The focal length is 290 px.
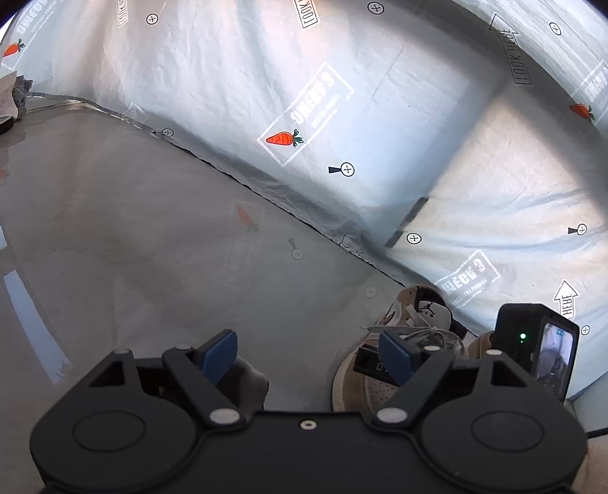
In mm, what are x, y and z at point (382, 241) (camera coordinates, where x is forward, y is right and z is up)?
(551, 155, 12)

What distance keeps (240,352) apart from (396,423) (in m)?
0.23

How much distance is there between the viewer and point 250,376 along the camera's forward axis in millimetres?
158

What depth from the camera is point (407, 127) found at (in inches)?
17.40

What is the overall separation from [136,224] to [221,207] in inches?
5.92

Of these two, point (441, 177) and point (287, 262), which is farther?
point (441, 177)

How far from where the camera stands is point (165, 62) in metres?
0.51

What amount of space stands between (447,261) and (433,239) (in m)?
0.06

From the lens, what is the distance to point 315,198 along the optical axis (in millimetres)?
574

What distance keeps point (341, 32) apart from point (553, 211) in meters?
0.52

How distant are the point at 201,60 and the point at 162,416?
666 millimetres

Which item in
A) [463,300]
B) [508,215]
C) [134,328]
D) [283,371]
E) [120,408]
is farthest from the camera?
[463,300]

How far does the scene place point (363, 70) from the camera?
1.374 ft

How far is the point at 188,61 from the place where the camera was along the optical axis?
50.6cm

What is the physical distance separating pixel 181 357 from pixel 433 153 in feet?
1.61

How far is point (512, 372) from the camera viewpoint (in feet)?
0.22

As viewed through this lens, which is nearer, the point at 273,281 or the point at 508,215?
the point at 273,281

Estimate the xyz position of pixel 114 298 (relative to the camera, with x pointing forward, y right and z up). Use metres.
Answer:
(0.230, -0.185, -0.047)

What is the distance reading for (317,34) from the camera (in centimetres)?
41.6

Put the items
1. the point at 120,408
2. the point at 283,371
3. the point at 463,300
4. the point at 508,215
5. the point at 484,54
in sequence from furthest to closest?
the point at 463,300
the point at 508,215
the point at 484,54
the point at 283,371
the point at 120,408

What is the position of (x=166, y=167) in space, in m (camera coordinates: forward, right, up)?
(0.462, -0.250, 0.147)

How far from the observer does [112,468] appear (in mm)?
34
